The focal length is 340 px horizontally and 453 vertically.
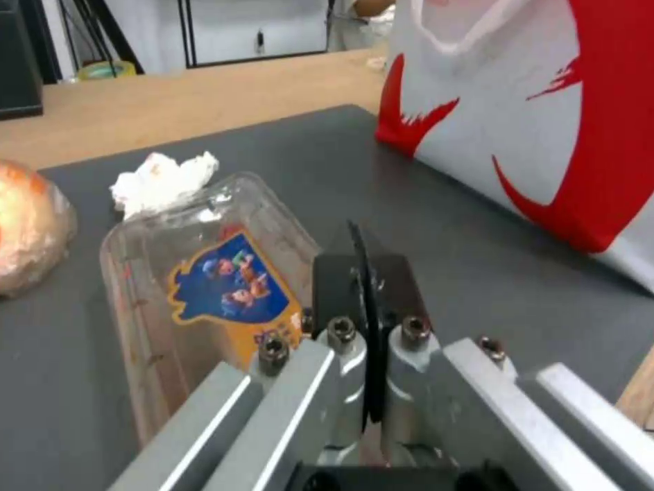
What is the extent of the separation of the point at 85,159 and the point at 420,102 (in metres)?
0.347

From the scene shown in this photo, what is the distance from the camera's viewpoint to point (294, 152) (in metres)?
0.380

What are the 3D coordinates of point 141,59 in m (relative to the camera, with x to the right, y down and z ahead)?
(-1.383, -1.036, 2.470)

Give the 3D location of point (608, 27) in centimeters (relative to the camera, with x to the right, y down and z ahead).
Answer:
(16.9, -9.8, 20.1)

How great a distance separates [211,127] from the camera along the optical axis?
1.364 ft

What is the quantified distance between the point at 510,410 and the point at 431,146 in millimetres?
307

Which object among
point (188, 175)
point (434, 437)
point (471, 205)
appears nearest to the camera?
point (434, 437)

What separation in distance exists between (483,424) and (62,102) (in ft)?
1.900

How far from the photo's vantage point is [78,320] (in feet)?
0.657

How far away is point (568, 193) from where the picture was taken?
0.253m

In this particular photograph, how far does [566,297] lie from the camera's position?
23.5 cm

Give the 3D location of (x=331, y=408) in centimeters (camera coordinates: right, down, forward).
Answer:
(0.1, 3.0, 8.2)

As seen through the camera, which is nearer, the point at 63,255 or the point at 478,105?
the point at 63,255

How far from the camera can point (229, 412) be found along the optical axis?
0.074 metres

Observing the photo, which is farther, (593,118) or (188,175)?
(188,175)

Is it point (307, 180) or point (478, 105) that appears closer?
point (478, 105)

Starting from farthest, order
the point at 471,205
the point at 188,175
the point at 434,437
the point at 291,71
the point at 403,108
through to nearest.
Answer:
the point at 291,71, the point at 403,108, the point at 471,205, the point at 188,175, the point at 434,437

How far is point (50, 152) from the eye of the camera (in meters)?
0.349

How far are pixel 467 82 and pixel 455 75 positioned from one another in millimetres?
11

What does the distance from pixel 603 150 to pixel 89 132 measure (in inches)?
19.61

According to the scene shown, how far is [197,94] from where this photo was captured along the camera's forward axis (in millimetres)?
502

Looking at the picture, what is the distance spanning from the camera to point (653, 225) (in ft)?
0.743

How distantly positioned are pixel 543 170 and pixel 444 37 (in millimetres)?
110
